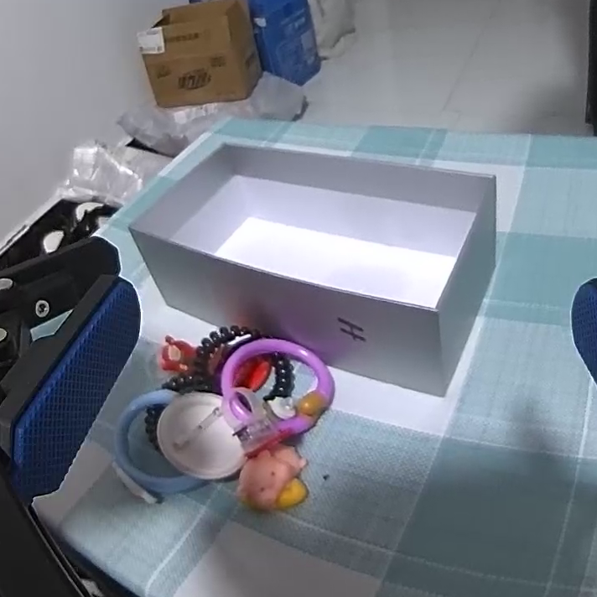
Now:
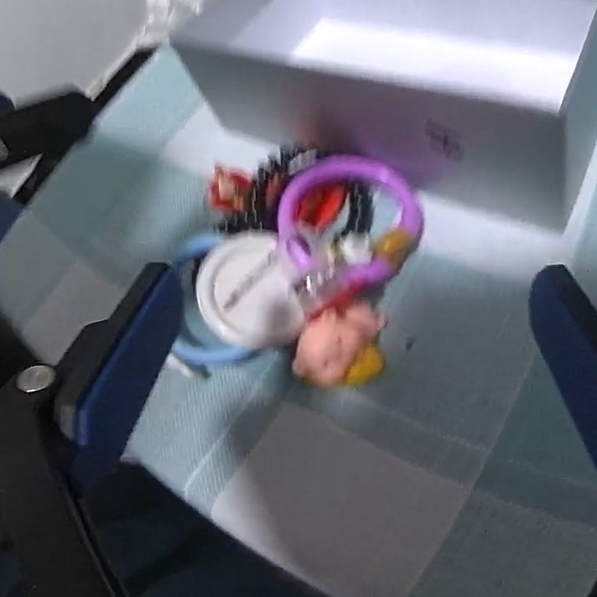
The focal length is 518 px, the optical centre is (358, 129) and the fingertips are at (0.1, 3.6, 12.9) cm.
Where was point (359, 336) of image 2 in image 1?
[287, 471]
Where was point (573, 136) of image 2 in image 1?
[448, 325]
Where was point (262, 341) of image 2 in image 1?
[209, 475]
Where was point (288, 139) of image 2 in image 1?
[226, 321]
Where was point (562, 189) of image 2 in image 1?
[441, 363]
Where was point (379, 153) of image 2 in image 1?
[299, 337]
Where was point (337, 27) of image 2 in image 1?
[263, 225]
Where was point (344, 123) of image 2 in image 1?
[271, 311]
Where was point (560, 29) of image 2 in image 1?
[444, 237]
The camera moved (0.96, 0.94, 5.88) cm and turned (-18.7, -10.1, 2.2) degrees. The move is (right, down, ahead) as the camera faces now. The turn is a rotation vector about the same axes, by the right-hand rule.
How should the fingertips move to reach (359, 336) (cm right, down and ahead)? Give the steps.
Same point in image 1: (287, 471)
Lens distortion: too large to triangulate
Depth by eye ≈ 15.6 cm
Right of the camera ≈ 0.0 cm
Down from the camera ≈ 6.6 cm
From the fingertips = (right, down, depth) - fingertips = (0.0, 6.6, 15.6) - (0.1, 3.6, 12.9) = (-0.1, 3.0, 2.7) cm
Between the fingers? no
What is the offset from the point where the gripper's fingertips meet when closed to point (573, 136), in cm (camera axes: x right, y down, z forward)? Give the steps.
Same point in image 1: (448, 325)
Lens distortion: too large to triangulate
Depth by eye ≈ 15.0 cm
Right of the camera ≈ 6.6 cm
Down from the camera ≈ 0.2 cm
From the fingertips = (right, down, depth) - fingertips = (6.6, 0.2, 15.0) - (0.1, 3.6, 12.9) = (6.5, -3.4, 2.1) cm
Between the fingers? no
